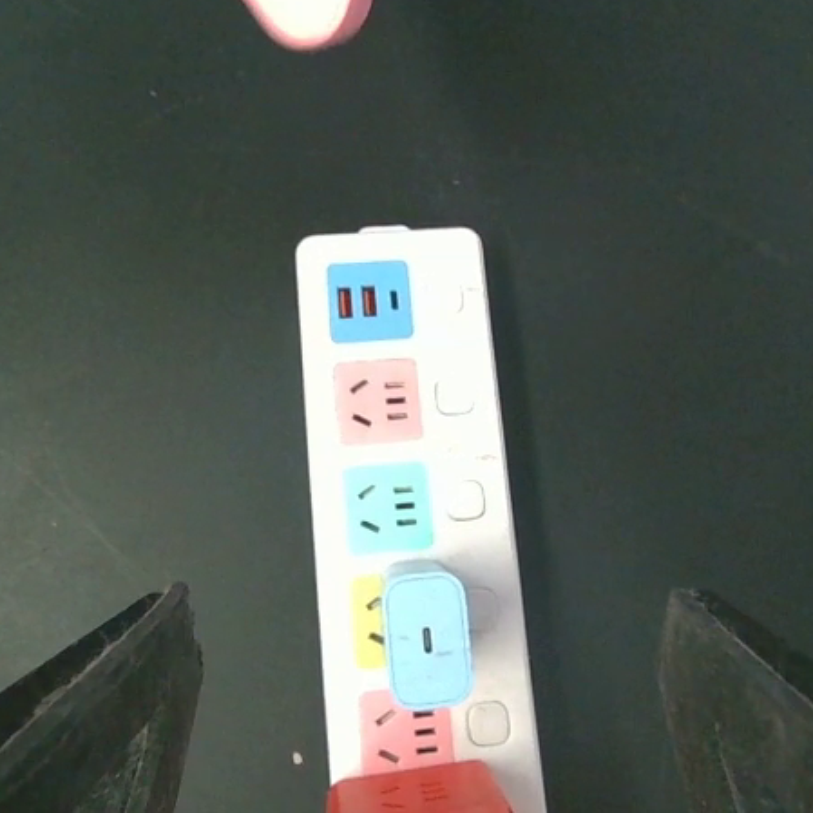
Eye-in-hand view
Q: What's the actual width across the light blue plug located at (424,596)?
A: 2.6 centimeters wide.
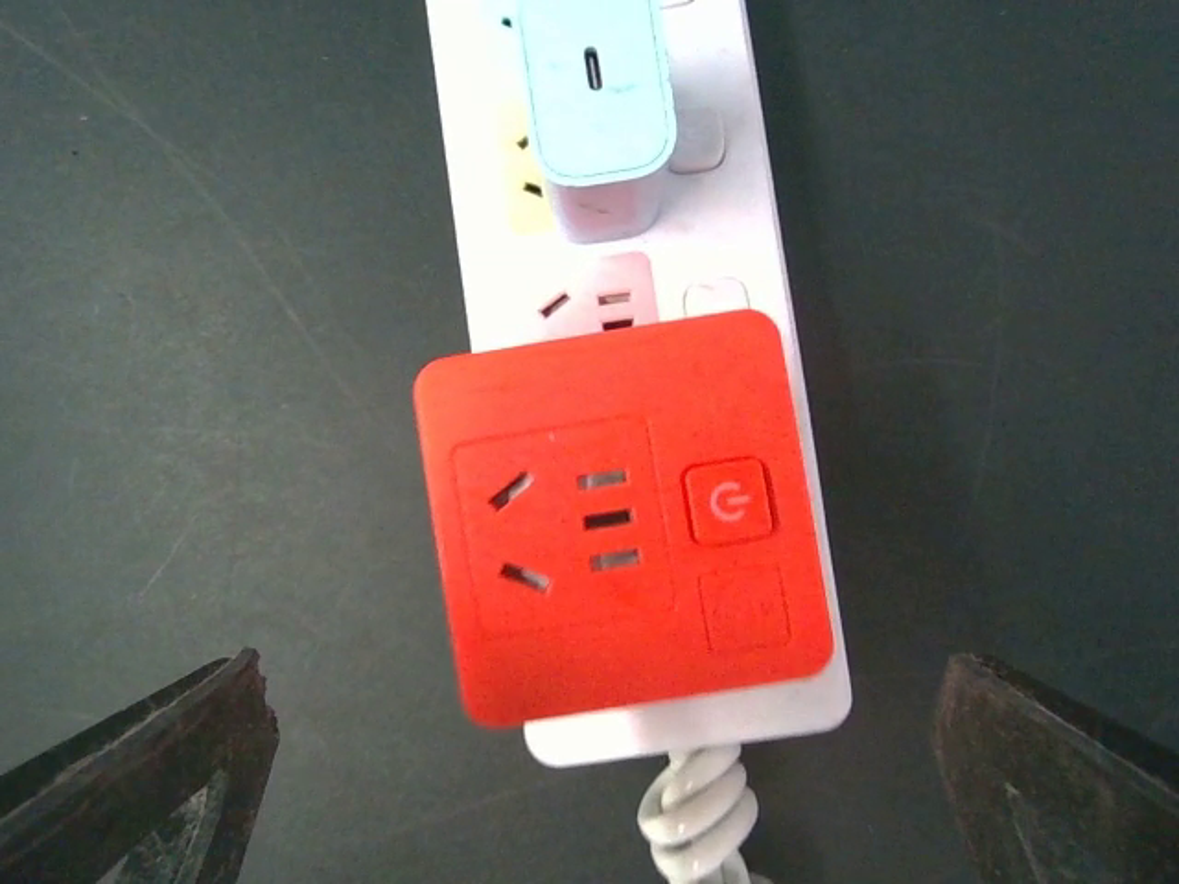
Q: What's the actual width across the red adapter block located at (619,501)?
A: 5.8 centimeters wide.
